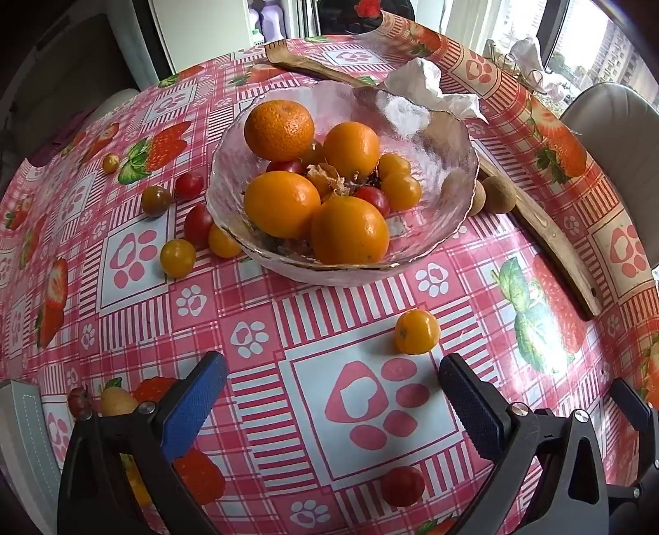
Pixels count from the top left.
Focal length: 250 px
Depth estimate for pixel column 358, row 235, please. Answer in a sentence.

The range from the camera to pixel column 358, row 235 is 3.9 inches.

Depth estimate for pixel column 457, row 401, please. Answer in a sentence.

The range from the camera to pixel column 457, row 401 is 3.4 inches.

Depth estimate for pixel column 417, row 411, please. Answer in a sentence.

The range from the camera to pixel column 417, row 411 is 4.0 inches.

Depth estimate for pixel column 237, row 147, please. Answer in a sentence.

The range from the camera to pixel column 237, row 147 is 4.5 inches.

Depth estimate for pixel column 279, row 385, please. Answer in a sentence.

The range from the camera to pixel column 279, row 385 is 4.3 inches.

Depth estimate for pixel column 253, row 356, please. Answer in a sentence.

The range from the camera to pixel column 253, row 356 is 4.4 inches.

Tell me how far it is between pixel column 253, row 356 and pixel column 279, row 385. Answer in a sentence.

Going straight from pixel column 253, row 356 to pixel column 279, row 385 covers 0.7 inches.

